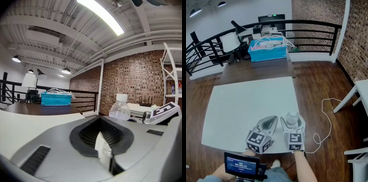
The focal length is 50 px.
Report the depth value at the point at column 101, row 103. 211 centimetres
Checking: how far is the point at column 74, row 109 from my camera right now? 62 centimetres
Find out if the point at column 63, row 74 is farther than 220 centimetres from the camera yes
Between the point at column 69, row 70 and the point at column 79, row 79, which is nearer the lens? the point at column 69, row 70
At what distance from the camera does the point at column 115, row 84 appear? 173 centimetres
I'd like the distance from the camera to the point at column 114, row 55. 178 centimetres
